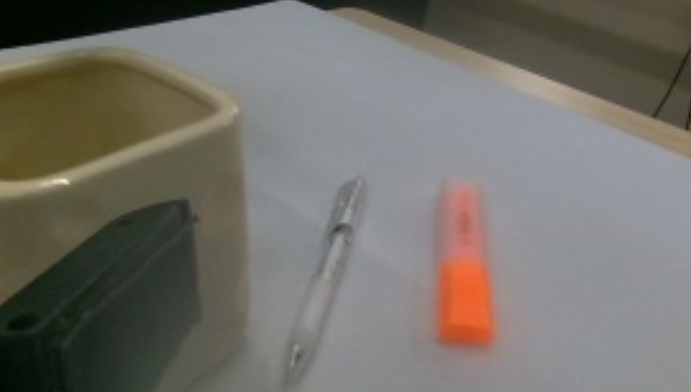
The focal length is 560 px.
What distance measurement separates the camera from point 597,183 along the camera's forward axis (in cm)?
35.6

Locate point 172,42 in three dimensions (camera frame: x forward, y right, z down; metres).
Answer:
(0.524, -0.157, -0.141)

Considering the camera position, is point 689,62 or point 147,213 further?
point 689,62

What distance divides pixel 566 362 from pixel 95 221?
194 mm

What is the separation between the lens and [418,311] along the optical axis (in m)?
0.257

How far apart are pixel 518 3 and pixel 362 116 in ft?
4.234

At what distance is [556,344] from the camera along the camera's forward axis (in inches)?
9.56

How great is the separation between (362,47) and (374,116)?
0.146 meters

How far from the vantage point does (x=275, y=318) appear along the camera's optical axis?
9.90 inches

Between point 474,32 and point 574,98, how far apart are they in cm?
121.3

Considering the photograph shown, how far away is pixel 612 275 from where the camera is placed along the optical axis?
0.923ft

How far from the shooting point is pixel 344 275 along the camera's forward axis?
277mm

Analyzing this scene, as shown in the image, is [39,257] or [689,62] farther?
[689,62]

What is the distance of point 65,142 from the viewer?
218 millimetres

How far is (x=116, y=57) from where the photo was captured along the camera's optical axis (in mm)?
211

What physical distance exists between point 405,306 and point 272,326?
61 millimetres

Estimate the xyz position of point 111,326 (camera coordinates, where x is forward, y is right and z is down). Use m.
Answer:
(0.069, -0.028, 0.015)

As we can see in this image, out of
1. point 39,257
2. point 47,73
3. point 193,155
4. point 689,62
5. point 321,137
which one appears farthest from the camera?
point 689,62

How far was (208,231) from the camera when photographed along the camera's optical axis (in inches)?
7.24

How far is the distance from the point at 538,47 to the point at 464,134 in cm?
126.7

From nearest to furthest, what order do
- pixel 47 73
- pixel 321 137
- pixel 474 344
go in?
pixel 47 73, pixel 474 344, pixel 321 137

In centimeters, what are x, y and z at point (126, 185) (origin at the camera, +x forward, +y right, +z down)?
(15.3, -5.7, -0.3)

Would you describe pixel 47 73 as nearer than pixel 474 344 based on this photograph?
Yes
